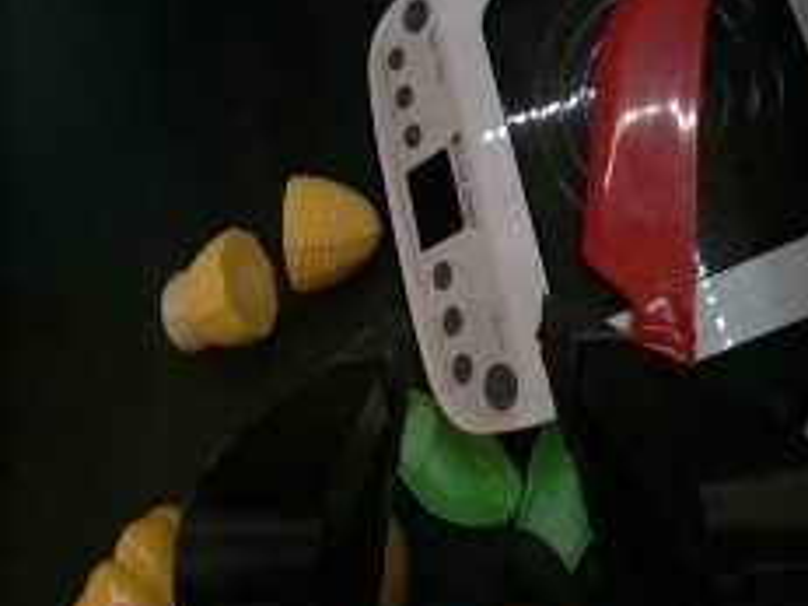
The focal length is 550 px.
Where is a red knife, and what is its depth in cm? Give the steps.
Position in the image: (659, 117)
Opposite edges: (594, 139), (699, 145)
Apparent span = √((699 - 594)² + (145 - 139)²) = 105 px
Real span ≈ 3.5 cm
Depth = focal length · real span / apparent span = 550 · 3.5 / 105 = 18.3 cm
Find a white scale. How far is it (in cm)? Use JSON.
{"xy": [582, 152], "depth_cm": 20.8}
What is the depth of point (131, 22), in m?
0.300
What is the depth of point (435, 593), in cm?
20.5
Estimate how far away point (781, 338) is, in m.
0.201
